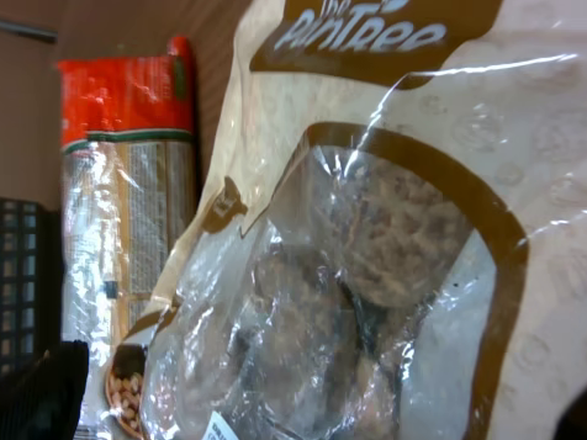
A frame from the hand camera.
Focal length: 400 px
Point (93, 417) vs point (0, 157): is the first one nearer the camera?
Answer:
yes
Is point (406, 202) farther from the camera than point (195, 180), or is it the other way around?
Answer:
point (195, 180)
What distance is there between point (0, 157) and point (93, 417) (cm)?
Answer:
Somewhere around 89.5 centimetres.
